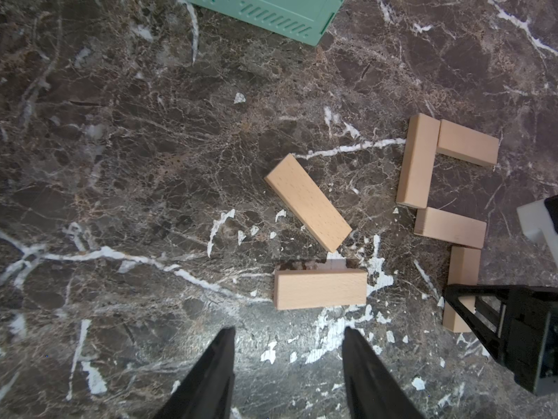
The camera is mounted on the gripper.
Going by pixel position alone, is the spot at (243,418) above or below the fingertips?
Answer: Below
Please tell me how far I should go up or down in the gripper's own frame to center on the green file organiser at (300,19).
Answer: Up by 13.1 cm
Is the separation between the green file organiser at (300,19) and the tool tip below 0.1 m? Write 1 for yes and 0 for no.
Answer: 0
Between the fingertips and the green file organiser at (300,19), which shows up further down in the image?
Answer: The fingertips
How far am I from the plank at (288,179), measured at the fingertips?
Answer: Approximately 13.2 cm
